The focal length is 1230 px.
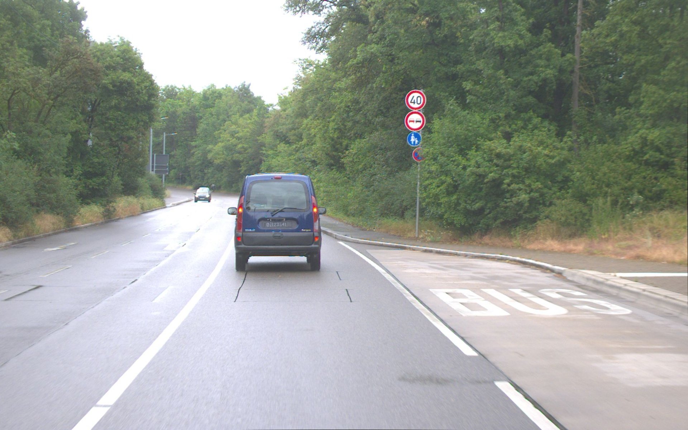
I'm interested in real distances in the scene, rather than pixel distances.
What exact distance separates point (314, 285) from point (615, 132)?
17110mm

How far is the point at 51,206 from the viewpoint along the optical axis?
41814mm

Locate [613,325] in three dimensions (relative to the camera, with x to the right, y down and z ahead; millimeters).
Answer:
(3096, 1301, 13981)

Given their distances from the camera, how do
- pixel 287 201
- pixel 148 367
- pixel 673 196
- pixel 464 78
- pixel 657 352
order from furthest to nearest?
pixel 464 78
pixel 673 196
pixel 287 201
pixel 657 352
pixel 148 367

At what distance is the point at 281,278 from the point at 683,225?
445 inches

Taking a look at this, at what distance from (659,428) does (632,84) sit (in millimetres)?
28205

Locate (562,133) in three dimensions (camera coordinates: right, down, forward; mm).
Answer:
(6109, -2134, 33950)

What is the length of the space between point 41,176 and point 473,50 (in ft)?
44.4

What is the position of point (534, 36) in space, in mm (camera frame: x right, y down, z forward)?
(5217, -4689, 33288)

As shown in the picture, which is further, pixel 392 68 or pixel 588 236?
pixel 392 68

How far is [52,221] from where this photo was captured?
39.5 meters

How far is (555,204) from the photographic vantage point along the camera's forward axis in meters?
31.7

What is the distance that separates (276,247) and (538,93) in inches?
562

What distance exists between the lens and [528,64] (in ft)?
113

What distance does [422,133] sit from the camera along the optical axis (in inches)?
1405

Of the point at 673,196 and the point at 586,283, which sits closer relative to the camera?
the point at 586,283

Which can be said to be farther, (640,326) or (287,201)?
(287,201)

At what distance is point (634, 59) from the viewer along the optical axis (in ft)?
113

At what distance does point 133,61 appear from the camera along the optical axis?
184 feet

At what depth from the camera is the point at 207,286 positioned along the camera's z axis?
754 inches

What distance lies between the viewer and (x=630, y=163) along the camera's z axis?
3014cm

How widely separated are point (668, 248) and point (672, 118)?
20.2 feet

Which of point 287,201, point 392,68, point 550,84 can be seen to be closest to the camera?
point 287,201
